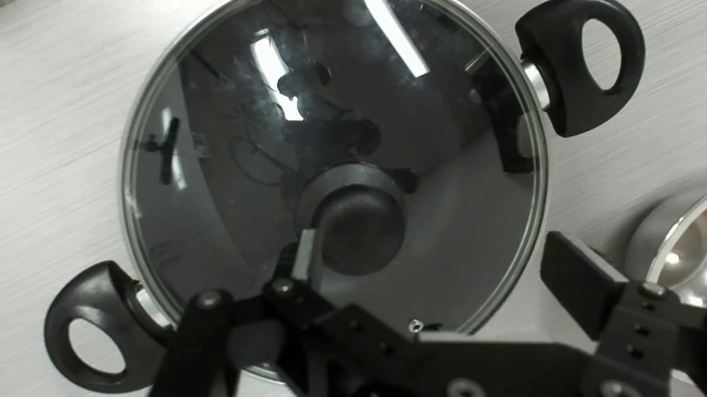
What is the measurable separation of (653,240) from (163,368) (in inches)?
15.86

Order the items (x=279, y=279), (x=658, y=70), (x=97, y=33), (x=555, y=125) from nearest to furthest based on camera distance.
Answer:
(x=279, y=279) < (x=555, y=125) < (x=97, y=33) < (x=658, y=70)

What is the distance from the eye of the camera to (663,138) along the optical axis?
1.229 feet

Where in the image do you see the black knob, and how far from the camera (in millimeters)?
(362,231), 185 millimeters

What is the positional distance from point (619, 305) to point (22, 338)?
44.2 centimetres

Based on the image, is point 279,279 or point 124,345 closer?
point 279,279

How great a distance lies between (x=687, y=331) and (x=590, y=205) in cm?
30.5

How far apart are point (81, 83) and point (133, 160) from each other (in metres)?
0.14

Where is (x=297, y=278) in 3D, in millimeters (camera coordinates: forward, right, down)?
(121, -17, 23)

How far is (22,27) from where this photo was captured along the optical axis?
291 millimetres

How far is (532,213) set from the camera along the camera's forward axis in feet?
0.79

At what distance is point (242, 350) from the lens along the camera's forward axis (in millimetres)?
110

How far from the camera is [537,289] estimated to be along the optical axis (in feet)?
1.32

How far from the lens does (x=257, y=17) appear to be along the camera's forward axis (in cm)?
20.8

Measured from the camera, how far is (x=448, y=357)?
86mm

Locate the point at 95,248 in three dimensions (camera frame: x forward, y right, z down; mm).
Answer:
(338, -216, 40)

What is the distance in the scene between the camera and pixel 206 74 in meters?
0.21

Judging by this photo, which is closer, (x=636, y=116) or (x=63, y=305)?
(x=63, y=305)
